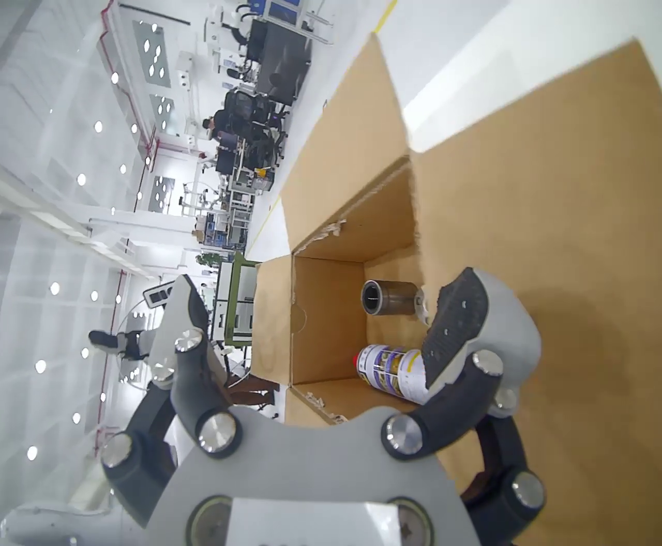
For the point at 70,319 versus the point at 152,452, closer to the camera is the point at 152,452.
The camera sees the point at 120,273 at a depth of 633 cm.
Measured from the camera, the point at 53,330 is 432 cm away.
Checking the point at 220,220 against the point at 287,114, the one with less depth is the point at 287,114.
Relative to the camera, the point at 122,68 sits at a depth of 472 cm.
A straight line from the point at 287,114 to the point at 53,330 would be 593 cm long.
